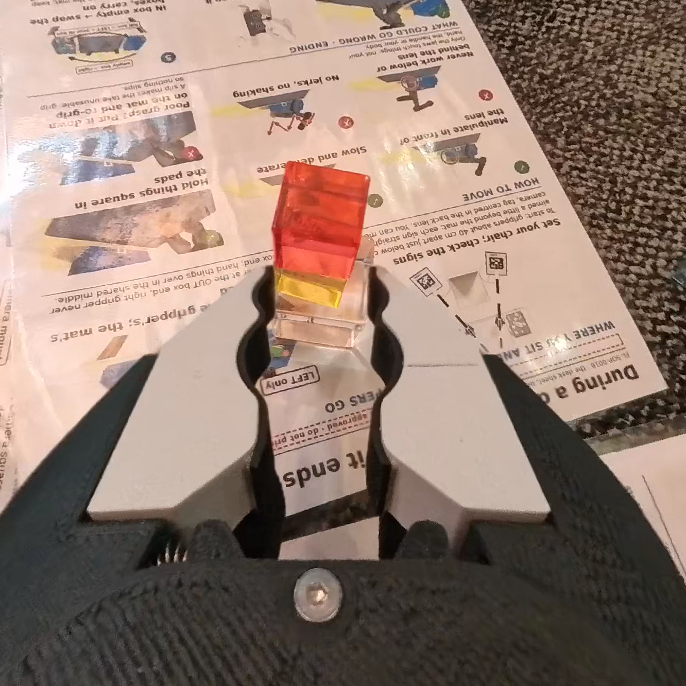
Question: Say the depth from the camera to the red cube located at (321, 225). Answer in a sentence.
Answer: From the viewpoint of this photo, the red cube located at (321, 225) is 0.112 meters away.

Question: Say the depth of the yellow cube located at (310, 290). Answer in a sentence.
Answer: From the viewpoint of this photo, the yellow cube located at (310, 290) is 0.139 meters away.

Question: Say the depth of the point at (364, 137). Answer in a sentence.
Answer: From the viewpoint of this photo, the point at (364, 137) is 0.225 meters away.

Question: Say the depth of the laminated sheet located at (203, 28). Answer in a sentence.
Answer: From the viewpoint of this photo, the laminated sheet located at (203, 28) is 0.231 meters away.

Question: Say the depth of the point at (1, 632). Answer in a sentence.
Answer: From the viewpoint of this photo, the point at (1, 632) is 0.052 meters away.

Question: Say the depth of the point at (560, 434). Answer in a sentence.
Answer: From the viewpoint of this photo, the point at (560, 434) is 0.079 meters away.

